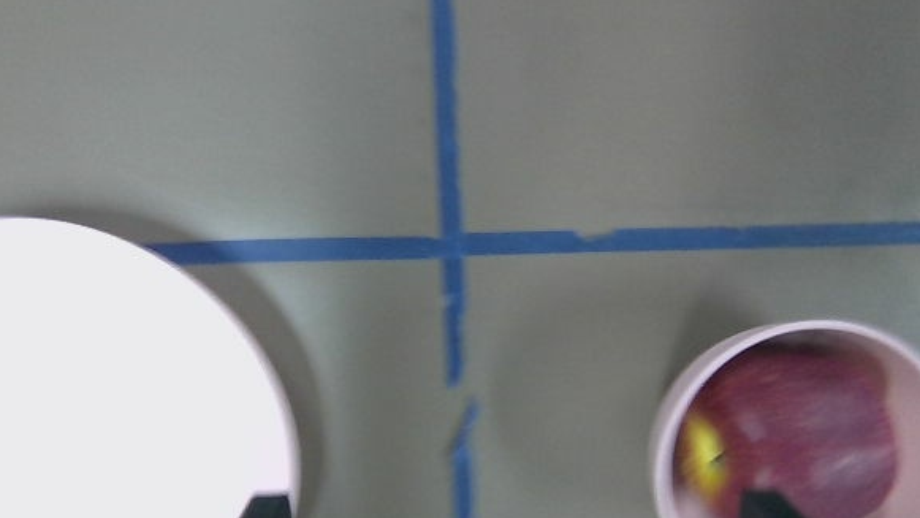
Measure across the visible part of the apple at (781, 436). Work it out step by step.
Real size ≈ 8.5 cm
Edge pixels: (680, 431), (895, 443)
Size in the image = √((895 − 680)² + (443 − 431)²) = 215 px
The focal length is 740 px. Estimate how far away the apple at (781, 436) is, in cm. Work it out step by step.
Distance from the camera = focal length × real size ÷ size in the image = 740 × 8.5 ÷ 215 = 29.3 cm
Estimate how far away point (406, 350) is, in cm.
32.9
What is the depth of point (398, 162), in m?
0.314
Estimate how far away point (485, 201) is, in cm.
31.9
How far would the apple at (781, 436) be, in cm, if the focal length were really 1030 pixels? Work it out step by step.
Distance from the camera = focal length × real size ÷ size in the image = 1030 × 8.5 ÷ 215 = 40.7 cm
